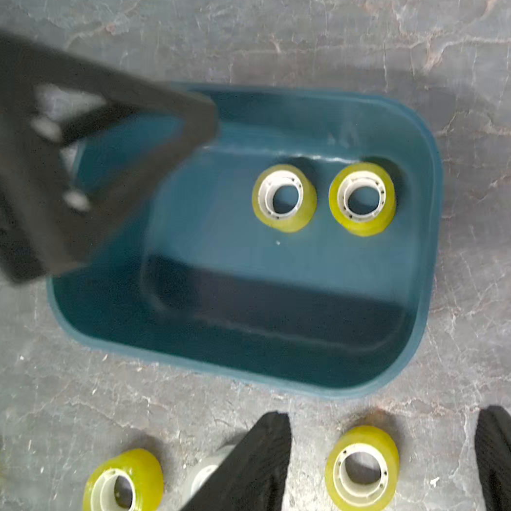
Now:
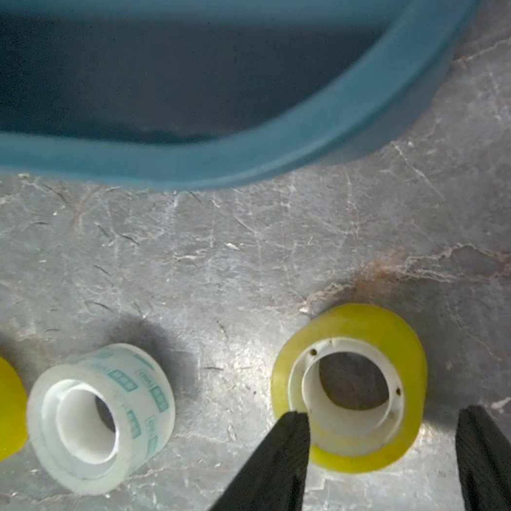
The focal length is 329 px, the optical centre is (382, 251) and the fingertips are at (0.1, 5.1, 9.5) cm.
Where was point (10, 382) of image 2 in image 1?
[159, 469]
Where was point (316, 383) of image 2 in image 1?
[345, 469]
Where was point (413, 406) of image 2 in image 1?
[391, 482]
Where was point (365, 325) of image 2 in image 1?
[371, 438]
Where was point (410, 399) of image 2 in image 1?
[390, 478]
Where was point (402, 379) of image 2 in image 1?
[387, 467]
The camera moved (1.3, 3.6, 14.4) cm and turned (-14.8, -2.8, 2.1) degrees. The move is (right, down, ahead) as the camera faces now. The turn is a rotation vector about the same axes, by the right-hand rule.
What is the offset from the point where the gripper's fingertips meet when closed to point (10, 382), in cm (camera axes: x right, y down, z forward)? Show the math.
Match in image 1: (159, 469)
Lens distortion: small
Corrected for the turn = (159, 469) rotated by (14.8, 2.8, -2.1) degrees = (212, 365)
Shift in x = 212 − 10 = 202 px
Pixels from centre = 212 − 382 = -170 px
Depth = (focal length × move right − pixels from centre × move ahead) ÷ shift = (329 × 1.3 − (-170) × 14.4) ÷ 202 = (427.7 − (-2448)) ÷ 202 = 2875.7 ÷ 202 = 14.2 cm
Right of the camera ≈ -16.2 cm
Down from the camera ≈ 5.4 cm
Offset = (right, down, depth) − fingertips = (-16.2, 5.4, 14.2) − (0.1, 5.1, 9.5) = (-16.3, 0.3, 4.7) cm
Between the fingers? no
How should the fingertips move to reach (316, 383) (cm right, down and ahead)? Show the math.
Match in image 1: (345, 469)
Lens distortion: small
Corrected for the turn = (345, 469) rotated by (14.8, 2.8, -2.1) degrees = (370, 363)
Shift in x = 370 − 316 = 54 px
Pixels from centre = 370 − 382 = -12 px
Depth = (focal length × move right − pixels from centre × move ahead) ÷ shift = (329 × 1.3 − (-12) × 14.4) ÷ 54 = (427.7 − (-172.8)) ÷ 54 = 600.5 ÷ 54 = 11.1 cm
Right of the camera ≈ -2.2 cm
Down from the camera ≈ 4.2 cm
Offset = (right, down, depth) − fingertips = (-2.2, 4.2, 11.1) − (0.1, 5.1, 9.5) = (-2.3, -0.9, 1.6) cm
Between the fingers? no
